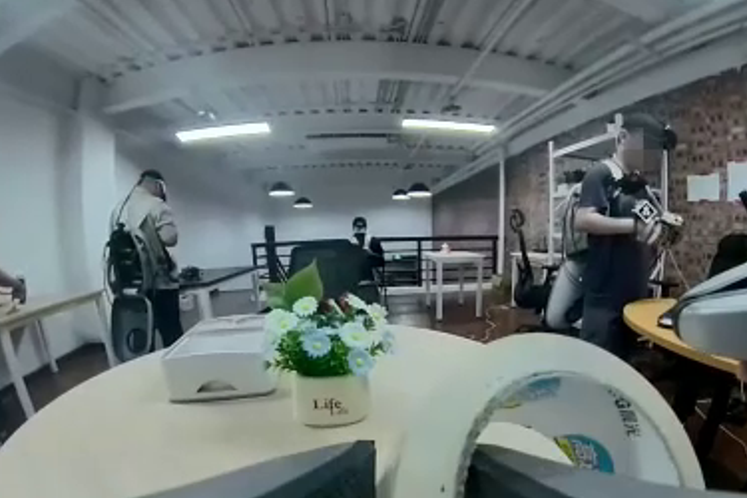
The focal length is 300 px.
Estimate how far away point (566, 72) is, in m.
2.737
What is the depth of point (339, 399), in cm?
39.8
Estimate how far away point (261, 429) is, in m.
0.393
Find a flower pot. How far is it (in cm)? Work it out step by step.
Pixel: (333, 405)
Opposite edges: (293, 400), (369, 400)
Apparent size = 369 - 293 = 76 px
Real size ≈ 10.9 cm
Depth = focal length · real size / apparent size = 300 · 10.9 / 76 = 43.0 cm
